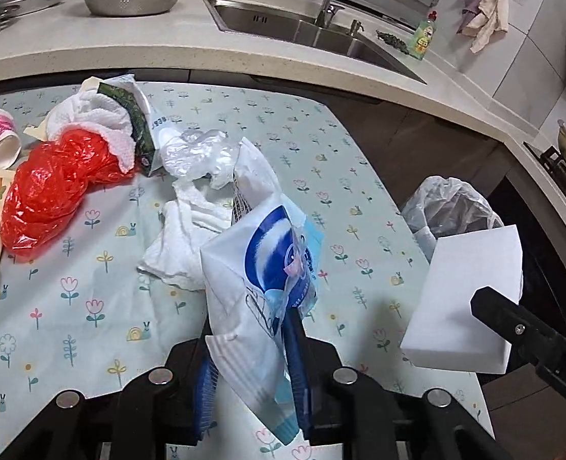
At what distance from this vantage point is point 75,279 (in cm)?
21.4

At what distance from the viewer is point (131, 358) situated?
0.19m

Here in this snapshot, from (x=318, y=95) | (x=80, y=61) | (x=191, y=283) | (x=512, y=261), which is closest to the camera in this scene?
(x=512, y=261)

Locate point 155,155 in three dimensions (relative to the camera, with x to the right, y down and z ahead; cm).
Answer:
(-12.5, -7.4, 28.6)

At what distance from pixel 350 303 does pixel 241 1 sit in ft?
3.21

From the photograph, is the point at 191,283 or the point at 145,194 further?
the point at 145,194

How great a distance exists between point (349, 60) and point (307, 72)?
0.17m

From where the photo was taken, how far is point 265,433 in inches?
7.45

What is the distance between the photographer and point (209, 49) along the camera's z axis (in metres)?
0.43

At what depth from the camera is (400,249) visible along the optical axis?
354mm

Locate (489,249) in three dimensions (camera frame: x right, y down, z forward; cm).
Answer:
(14.5, 1.2, 18.5)

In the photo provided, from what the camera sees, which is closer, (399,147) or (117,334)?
(117,334)

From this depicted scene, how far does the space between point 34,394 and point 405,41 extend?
1.48 m

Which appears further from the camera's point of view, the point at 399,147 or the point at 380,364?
the point at 399,147

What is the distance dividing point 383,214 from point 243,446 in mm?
307

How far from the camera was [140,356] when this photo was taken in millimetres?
198

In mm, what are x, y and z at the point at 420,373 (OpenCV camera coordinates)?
(133, 134, 256)

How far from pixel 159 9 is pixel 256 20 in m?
0.41

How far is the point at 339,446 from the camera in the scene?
195 mm

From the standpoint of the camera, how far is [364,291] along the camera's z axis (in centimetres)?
29.8

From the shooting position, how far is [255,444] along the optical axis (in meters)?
0.18

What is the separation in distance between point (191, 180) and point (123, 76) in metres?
0.14

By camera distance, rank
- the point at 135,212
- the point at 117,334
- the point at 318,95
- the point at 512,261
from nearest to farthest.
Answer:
the point at 512,261 → the point at 117,334 → the point at 135,212 → the point at 318,95
